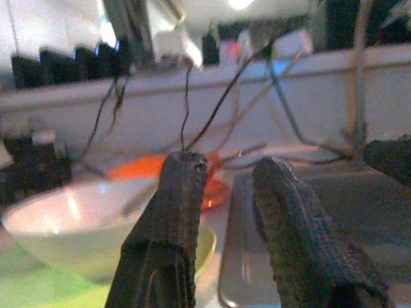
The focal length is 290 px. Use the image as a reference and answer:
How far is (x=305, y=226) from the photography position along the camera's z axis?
0.07 m

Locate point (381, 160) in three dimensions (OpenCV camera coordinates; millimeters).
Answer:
(115, 5, 182)

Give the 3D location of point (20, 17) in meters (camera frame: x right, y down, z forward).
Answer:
(-0.588, -0.435, 0.883)

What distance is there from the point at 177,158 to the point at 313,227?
49 millimetres

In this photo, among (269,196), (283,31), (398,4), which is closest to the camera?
(269,196)

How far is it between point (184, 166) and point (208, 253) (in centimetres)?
19.1

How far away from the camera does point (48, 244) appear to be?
0.20 m

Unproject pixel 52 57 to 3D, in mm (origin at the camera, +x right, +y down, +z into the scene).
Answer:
(-409, -259, 742)

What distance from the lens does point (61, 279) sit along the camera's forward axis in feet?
0.85

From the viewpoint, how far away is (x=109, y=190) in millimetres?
339

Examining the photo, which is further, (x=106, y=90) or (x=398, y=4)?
(x=106, y=90)

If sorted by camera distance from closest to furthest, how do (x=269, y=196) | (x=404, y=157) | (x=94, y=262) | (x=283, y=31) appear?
(x=269, y=196)
(x=404, y=157)
(x=94, y=262)
(x=283, y=31)

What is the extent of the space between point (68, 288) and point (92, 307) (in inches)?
1.62

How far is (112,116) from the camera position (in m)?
0.69

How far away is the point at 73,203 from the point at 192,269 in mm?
282

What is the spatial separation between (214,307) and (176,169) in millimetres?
169

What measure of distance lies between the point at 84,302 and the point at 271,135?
20.08 inches

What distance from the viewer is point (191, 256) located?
6.7cm

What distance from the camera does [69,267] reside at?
0.718ft

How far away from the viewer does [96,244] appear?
0.21 m

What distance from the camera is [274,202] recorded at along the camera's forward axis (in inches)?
3.18

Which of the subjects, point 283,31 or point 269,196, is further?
point 283,31

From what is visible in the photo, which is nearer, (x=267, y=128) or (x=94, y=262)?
(x=94, y=262)
